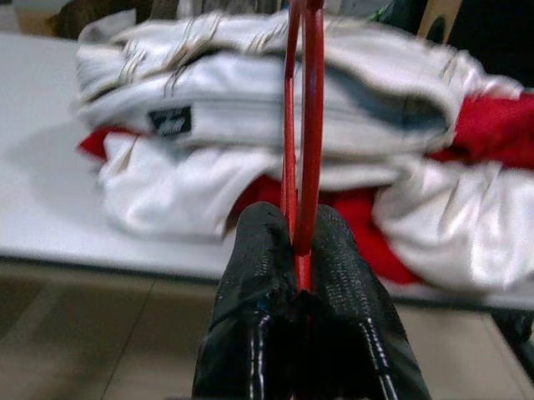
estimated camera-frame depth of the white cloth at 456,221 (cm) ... 21.8
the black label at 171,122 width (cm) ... 2.2
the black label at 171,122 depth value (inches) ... 10.2
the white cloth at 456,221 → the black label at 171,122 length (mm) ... 215
